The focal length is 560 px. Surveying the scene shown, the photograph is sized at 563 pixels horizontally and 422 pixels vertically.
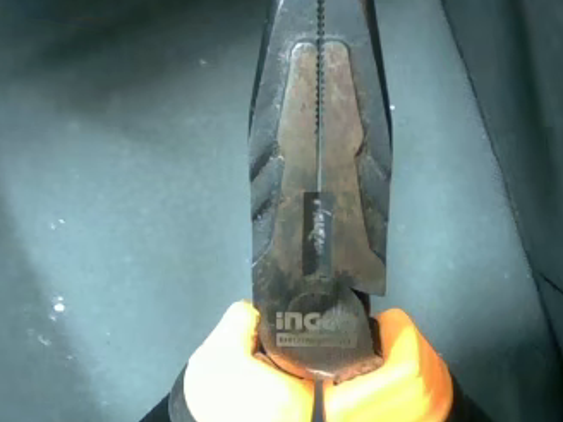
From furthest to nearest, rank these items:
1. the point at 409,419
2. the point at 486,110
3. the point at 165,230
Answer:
the point at 165,230 → the point at 486,110 → the point at 409,419

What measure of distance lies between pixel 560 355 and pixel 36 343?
0.486 ft

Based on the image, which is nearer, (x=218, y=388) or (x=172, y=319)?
(x=218, y=388)

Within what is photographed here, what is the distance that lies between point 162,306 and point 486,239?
0.090 metres

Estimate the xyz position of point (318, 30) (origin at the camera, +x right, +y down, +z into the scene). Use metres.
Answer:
(0.005, -0.024, 0.074)

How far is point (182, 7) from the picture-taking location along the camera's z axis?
0.141 m

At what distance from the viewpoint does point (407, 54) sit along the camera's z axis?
0.135 m

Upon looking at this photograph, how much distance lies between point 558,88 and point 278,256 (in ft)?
0.170

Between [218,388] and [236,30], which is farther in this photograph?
[236,30]

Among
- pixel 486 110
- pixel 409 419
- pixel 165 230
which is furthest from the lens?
pixel 165 230

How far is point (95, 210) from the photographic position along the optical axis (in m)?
0.155

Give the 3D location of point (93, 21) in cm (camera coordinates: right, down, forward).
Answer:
(-4.7, -4.8, 14.4)

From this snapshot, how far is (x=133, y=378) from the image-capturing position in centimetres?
16.4

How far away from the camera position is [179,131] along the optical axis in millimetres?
147

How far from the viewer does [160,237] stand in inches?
6.06

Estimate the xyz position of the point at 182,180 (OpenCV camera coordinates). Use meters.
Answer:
(-0.026, -0.008, 0.150)

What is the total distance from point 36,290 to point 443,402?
126 mm

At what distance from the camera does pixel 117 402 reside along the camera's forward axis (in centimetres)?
16.6

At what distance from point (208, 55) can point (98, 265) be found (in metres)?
0.065

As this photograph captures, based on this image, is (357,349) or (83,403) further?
(83,403)

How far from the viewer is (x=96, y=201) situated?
0.506ft

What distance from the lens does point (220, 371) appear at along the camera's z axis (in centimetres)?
7.7
